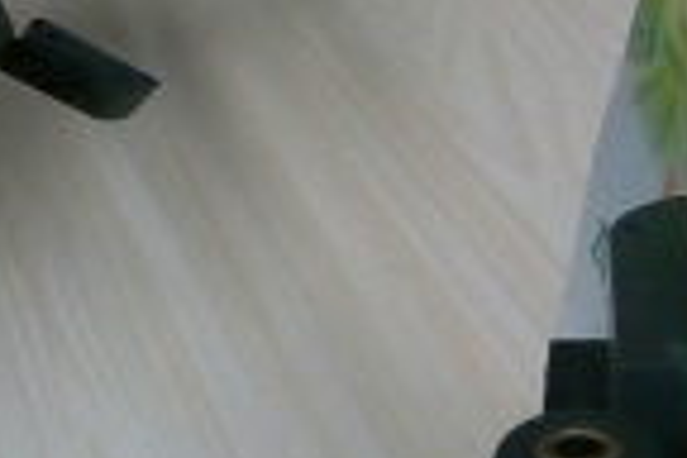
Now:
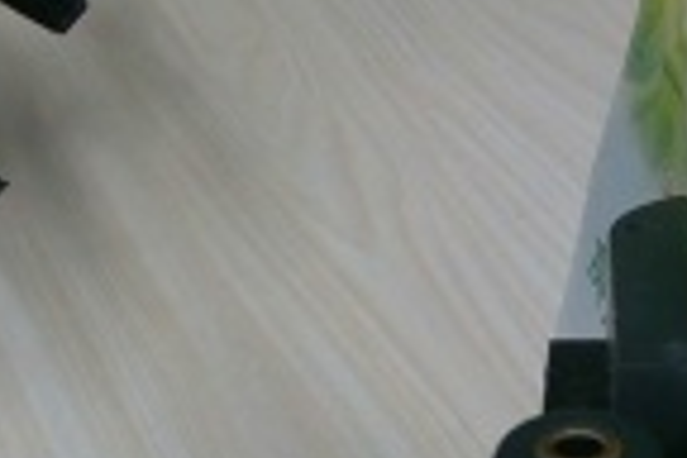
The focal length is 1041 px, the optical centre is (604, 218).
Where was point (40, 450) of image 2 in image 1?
[188, 372]
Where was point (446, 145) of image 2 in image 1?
[610, 65]
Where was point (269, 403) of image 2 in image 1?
[426, 332]
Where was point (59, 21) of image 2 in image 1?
out of view
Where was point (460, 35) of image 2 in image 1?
out of view
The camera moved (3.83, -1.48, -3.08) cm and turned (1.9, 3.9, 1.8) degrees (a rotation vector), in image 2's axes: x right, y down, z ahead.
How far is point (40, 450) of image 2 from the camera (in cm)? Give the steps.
In image 1: (188, 372)
Lens distortion: small
Corrected for the turn = (188, 372) rotated by (-1.9, -3.9, -1.8) degrees = (107, 427)
Shift in x = 107 - 40 = 67 px
Pixels from centre = 107 - 604 = -497 px
Depth = (focal length * move right - pixels from centre * move ahead) / shift = (1041 * 3.83 - (-497) * (-3.08)) / 67 = (3987.03 - 1530.76) / 67 = 2456.27 / 67 = 36.7 cm
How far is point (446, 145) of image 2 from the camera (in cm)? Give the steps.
In image 1: (610, 65)
Lens distortion: small
Corrected for the turn = (610, 65) rotated by (-1.9, -3.9, -1.8) degrees = (535, 101)
Shift in x = 535 - 446 = 89 px
Pixels from centre = 535 - 604 = -69 px
Depth = (focal length * move right - pixels from centre * move ahead) / shift = (1041 * 3.83 - (-69) * (-3.08)) / 89 = (3987.03 - 212.52) / 89 = 3774.51 / 89 = 42.4 cm
